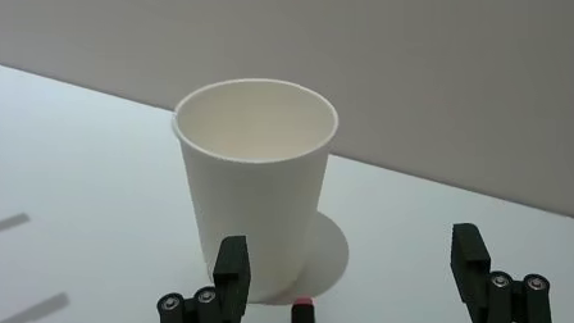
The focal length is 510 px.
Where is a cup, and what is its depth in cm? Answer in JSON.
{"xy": [258, 177], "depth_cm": 23.4}
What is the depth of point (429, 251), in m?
0.337
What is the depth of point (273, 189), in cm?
24.2
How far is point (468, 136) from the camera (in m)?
0.379
